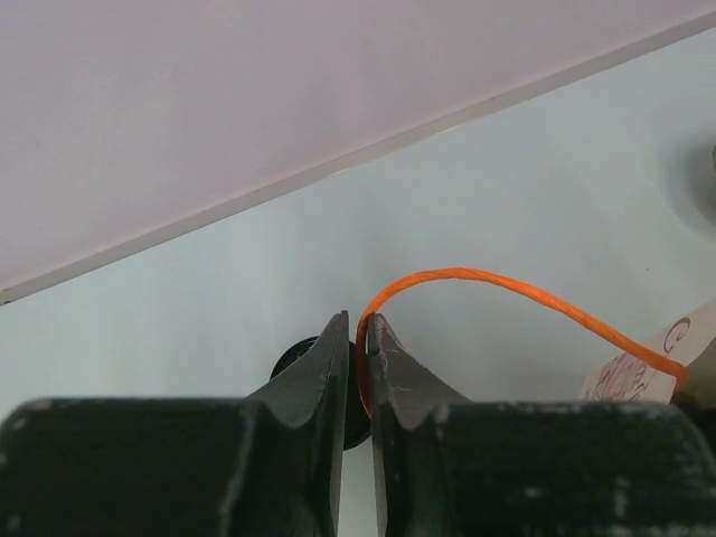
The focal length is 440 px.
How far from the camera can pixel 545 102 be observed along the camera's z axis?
1.676 feet

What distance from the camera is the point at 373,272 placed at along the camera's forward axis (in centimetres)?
46.4

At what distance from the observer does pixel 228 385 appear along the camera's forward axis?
444 millimetres

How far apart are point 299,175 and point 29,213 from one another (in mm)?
296

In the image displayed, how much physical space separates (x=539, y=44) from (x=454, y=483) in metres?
0.560

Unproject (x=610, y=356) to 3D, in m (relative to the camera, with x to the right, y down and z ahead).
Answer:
(0.223, 0.076, 0.389)

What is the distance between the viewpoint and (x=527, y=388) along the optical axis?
39.2 centimetres

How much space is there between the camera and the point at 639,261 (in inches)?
16.46

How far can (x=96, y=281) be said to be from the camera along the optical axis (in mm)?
527

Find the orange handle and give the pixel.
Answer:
(499, 280)

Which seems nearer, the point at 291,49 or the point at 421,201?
the point at 291,49

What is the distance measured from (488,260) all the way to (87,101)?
1.314ft

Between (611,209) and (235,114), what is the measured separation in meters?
0.395

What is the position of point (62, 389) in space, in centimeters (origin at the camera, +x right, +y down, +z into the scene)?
(-33.0, 13.0, 47.7)

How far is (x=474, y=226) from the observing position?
46.3 cm

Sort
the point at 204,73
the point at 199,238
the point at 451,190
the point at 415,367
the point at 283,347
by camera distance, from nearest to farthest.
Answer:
1. the point at 415,367
2. the point at 204,73
3. the point at 283,347
4. the point at 451,190
5. the point at 199,238

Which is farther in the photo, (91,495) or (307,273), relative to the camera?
(307,273)

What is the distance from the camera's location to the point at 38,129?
0.389 metres
